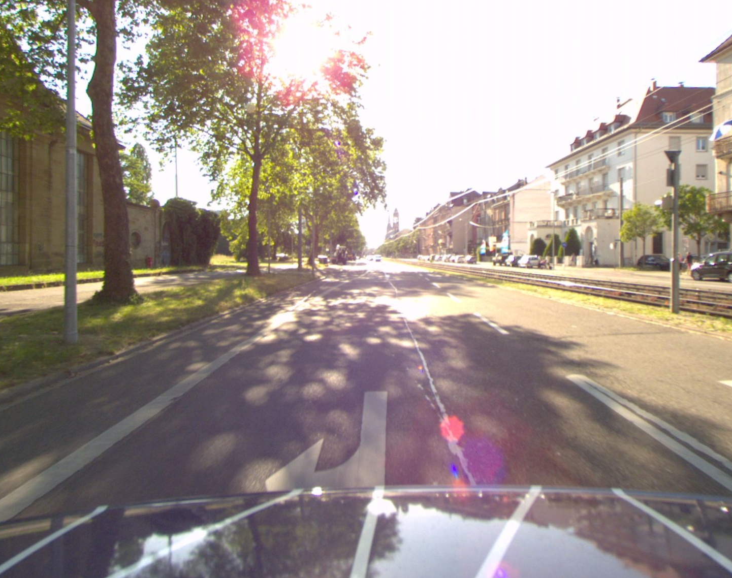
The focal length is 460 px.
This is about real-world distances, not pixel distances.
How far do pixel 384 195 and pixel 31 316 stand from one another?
46.3 metres

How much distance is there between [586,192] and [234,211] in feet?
153

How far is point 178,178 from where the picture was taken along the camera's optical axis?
136ft

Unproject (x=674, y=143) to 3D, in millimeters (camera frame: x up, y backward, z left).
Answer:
(16799, -51118, -35586)

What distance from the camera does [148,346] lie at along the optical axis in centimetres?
881

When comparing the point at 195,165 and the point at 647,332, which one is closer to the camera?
the point at 647,332

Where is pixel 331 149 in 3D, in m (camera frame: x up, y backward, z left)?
(7.32, -23.74, 1.76)

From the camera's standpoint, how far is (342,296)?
17784mm

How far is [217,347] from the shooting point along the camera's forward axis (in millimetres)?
8842

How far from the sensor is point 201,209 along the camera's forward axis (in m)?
43.0

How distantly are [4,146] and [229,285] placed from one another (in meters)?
11.3

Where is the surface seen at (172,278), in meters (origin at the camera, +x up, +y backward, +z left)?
(0.69, -26.65, 10.98)

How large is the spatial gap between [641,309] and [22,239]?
24.6 meters

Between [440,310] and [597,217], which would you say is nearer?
[440,310]

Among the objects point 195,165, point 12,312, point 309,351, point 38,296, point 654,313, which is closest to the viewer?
point 309,351

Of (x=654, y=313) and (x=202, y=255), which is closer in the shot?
(x=654, y=313)

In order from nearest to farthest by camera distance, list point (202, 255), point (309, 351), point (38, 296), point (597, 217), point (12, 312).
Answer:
point (309, 351) < point (12, 312) < point (38, 296) < point (202, 255) < point (597, 217)

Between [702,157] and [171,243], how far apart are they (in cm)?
5751

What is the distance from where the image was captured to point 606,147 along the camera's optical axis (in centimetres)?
5724

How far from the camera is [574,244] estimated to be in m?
56.7

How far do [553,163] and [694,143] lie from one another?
22.8 meters

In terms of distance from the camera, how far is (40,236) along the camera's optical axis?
2209 centimetres

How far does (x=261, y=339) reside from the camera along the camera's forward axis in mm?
9468
